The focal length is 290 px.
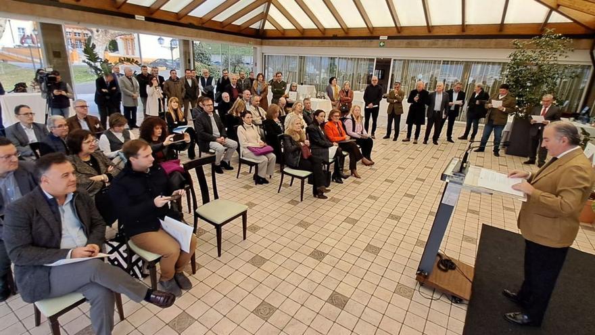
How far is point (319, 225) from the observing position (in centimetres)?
361

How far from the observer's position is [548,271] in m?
2.06

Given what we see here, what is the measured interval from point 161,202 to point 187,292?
32.9 inches

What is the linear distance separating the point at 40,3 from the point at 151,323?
7931mm

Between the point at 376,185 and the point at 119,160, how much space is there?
12.3 ft

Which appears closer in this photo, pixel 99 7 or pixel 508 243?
pixel 508 243

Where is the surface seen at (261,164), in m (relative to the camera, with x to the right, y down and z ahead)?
(-0.57, -0.05, 4.61)

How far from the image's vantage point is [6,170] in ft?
6.68

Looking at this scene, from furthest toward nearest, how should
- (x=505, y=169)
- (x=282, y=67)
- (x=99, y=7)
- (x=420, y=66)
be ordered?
(x=282, y=67), (x=420, y=66), (x=99, y=7), (x=505, y=169)

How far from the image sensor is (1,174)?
80.7 inches

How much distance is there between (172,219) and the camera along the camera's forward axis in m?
2.28

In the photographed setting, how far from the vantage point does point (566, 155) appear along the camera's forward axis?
188 centimetres

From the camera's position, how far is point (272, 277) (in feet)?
8.74

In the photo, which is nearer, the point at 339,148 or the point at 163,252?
the point at 163,252

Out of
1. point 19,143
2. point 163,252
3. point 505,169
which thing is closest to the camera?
point 163,252

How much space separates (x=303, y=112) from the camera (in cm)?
552

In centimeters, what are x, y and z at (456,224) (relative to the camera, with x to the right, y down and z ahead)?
(209, 75, 384)

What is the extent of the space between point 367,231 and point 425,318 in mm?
1309

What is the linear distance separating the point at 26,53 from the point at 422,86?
9455 mm

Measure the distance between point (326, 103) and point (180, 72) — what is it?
18.8ft

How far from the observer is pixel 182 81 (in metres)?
7.82

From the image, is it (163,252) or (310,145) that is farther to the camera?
(310,145)

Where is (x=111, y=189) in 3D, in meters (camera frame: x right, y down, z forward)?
(-1.39, 0.16, 2.19)
